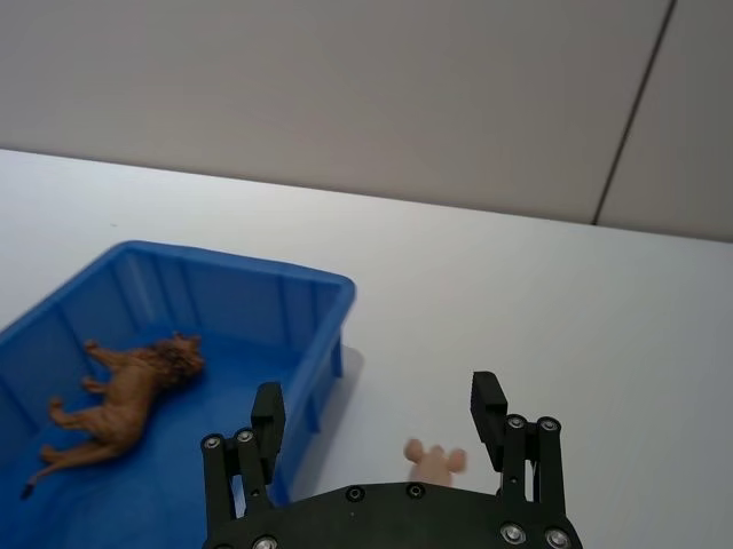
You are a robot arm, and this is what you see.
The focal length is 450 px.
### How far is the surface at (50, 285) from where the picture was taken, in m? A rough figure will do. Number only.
0.40

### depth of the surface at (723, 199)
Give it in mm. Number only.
444

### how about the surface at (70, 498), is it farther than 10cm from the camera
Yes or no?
Yes

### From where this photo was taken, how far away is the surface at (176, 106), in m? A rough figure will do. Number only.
0.54

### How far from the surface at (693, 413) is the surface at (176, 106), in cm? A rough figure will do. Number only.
59

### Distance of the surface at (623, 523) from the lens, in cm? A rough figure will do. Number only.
24

